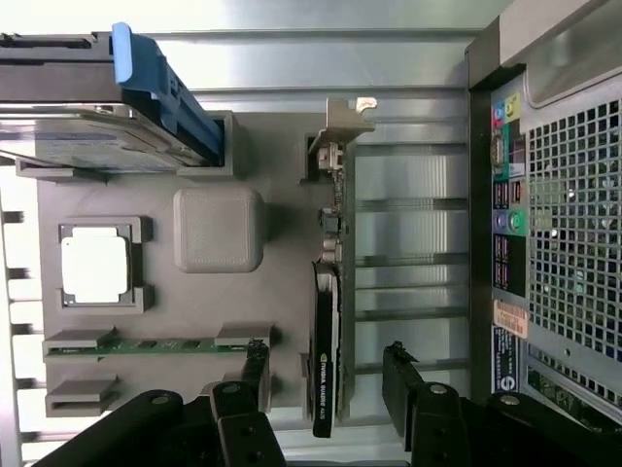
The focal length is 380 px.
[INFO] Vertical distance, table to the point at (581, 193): 4 inches
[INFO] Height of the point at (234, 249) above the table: 6 inches
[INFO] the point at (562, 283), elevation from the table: 3 inches
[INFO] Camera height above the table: 11 inches
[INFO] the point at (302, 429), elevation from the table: 0 inches
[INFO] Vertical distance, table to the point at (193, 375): 0 inches
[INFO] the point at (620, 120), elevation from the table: 5 inches
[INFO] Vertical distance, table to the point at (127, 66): 6 inches
